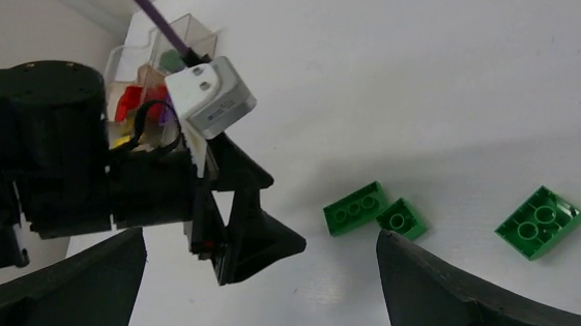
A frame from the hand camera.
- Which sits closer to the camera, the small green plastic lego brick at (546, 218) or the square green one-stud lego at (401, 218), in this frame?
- The small green plastic lego brick is closer to the camera.
